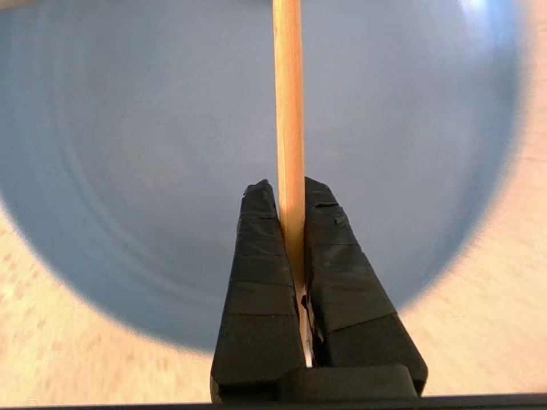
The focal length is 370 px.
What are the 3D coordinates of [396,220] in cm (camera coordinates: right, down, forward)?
(5.9, 0.8, 18.1)

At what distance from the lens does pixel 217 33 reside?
0.495ft

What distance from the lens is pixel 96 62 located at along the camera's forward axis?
5.58 inches

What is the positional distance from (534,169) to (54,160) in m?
0.24

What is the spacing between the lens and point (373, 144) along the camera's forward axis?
17.3cm

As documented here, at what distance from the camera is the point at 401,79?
0.556 feet

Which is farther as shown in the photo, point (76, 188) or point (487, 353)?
point (487, 353)

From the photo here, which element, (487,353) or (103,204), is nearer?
(103,204)

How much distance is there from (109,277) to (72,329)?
0.03 meters

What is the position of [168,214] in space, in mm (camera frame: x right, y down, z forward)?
(-46, 4, 159)

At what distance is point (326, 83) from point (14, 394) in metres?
0.20

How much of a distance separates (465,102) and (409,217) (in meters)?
0.06

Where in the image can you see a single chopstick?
(289, 113)

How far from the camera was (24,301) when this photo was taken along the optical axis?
15.6 centimetres

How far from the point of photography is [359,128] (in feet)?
0.56

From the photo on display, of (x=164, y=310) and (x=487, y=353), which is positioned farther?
(x=487, y=353)

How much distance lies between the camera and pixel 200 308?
0.16 metres

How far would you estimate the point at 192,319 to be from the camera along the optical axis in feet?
0.52
